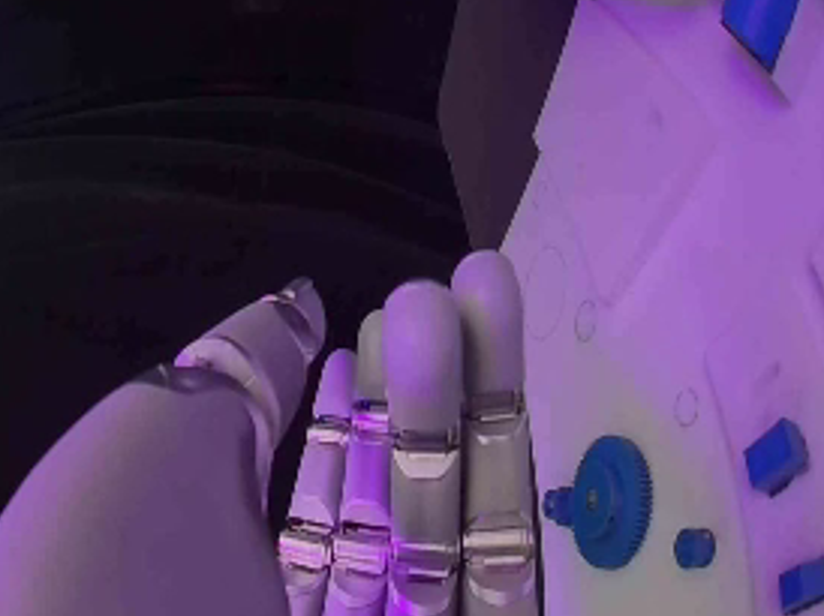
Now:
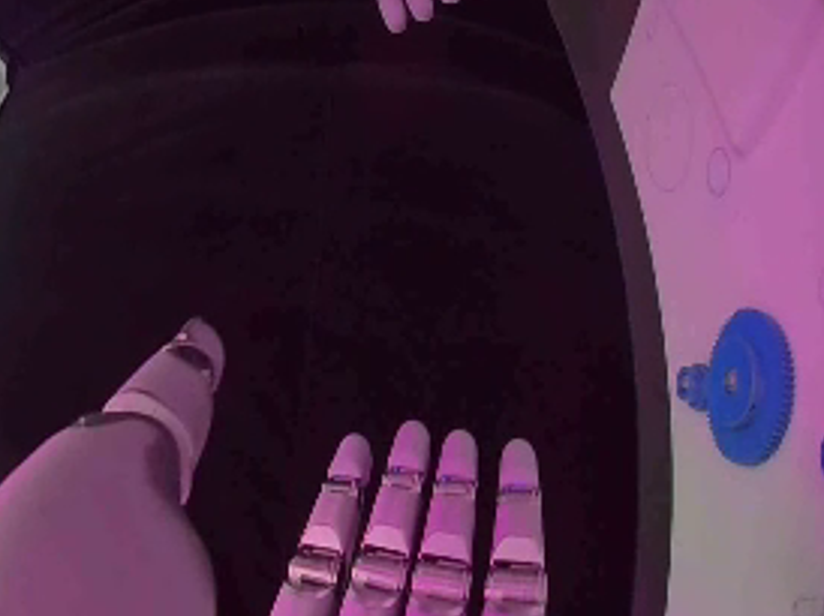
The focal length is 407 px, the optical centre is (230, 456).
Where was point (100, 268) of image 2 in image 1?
[17, 360]
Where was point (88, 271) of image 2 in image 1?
[5, 361]
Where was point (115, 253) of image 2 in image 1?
[33, 348]
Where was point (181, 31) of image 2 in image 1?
[125, 146]
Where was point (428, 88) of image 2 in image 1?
[341, 236]
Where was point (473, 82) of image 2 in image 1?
[382, 234]
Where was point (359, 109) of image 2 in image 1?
[276, 248]
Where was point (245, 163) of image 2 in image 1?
[166, 284]
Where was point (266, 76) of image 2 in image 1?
[195, 205]
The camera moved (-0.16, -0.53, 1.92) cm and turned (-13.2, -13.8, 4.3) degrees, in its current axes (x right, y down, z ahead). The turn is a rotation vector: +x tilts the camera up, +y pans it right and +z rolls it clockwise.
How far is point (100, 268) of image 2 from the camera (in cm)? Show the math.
In image 1: (17, 360)
Lens distortion: too large to triangulate
Depth: about 76.4 cm
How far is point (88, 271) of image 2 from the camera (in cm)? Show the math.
In image 1: (5, 361)
Lens distortion: too large to triangulate
Depth: about 77.8 cm
